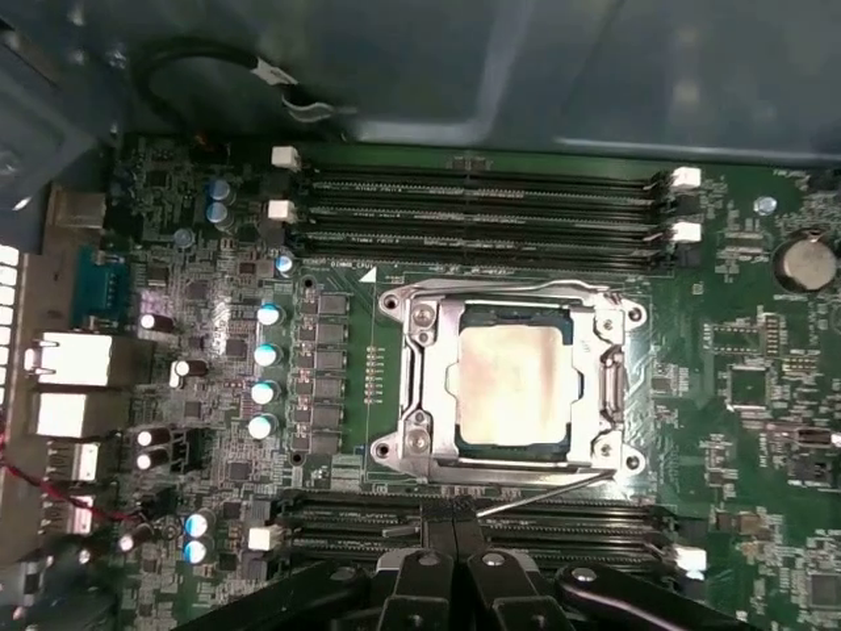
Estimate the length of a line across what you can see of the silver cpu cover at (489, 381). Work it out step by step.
Actual size ~ 8.3 cm
Endpoints: (401, 380), (624, 383)
Size in pixels = sqrt((624 - 401)**2 + (383 - 380)**2) = 223 px
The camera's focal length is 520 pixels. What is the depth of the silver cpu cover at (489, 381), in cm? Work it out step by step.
Depth = focal length * actual size / size in pixels = 520 * 8.3 / 223 = 19.4 cm
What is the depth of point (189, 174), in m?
0.204
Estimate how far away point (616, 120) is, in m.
0.182
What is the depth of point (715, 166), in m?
0.207
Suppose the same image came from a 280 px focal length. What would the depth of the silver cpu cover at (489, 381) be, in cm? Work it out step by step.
Depth = focal length * actual size / size in pixels = 280 * 8.3 / 223 = 10.4 cm
